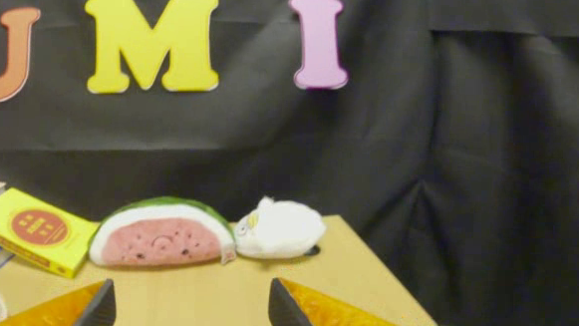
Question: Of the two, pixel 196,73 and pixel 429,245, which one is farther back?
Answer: Pixel 429,245.

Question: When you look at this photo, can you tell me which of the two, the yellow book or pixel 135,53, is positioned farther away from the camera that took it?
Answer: Pixel 135,53.

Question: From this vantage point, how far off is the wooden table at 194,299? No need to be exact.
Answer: 51 cm.

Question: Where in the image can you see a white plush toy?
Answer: 278,228

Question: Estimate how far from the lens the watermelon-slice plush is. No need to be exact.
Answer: 57 cm.

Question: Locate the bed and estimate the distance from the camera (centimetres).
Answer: I can't answer that: there isn't a bed in the photo.

